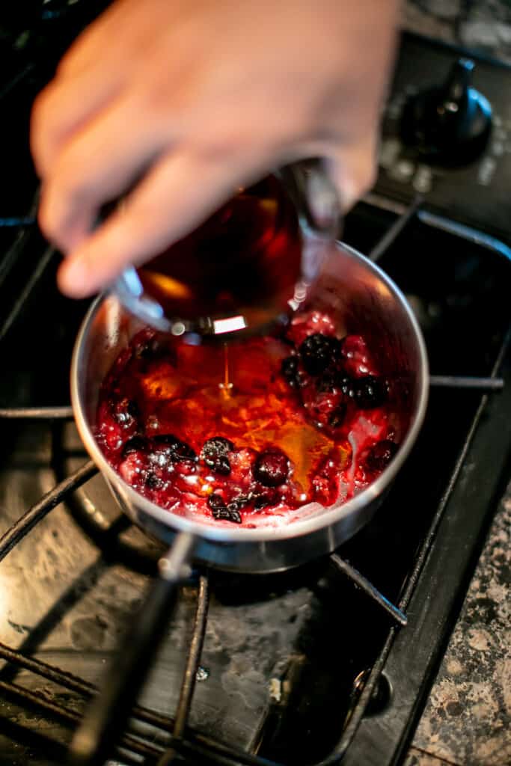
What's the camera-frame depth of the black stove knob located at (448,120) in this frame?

456 millimeters.

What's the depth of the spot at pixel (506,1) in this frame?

524 millimeters.

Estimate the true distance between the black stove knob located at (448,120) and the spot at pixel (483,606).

217 millimeters.

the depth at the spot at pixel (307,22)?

277 millimeters.

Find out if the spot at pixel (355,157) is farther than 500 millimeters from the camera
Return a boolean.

False

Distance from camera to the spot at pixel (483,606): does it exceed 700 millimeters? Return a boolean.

False

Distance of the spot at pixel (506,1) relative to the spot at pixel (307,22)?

290 millimeters.

